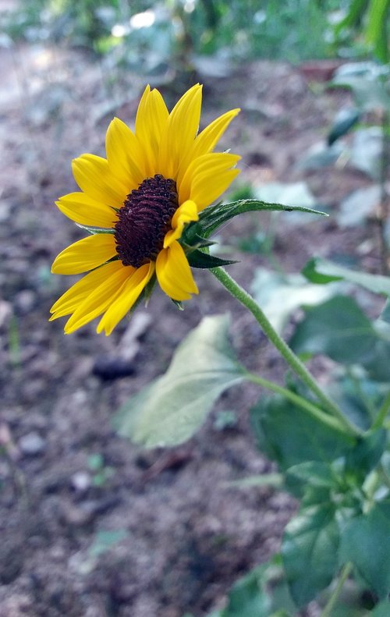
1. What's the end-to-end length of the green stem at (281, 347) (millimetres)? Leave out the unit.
85
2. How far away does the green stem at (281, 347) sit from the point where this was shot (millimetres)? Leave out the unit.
361
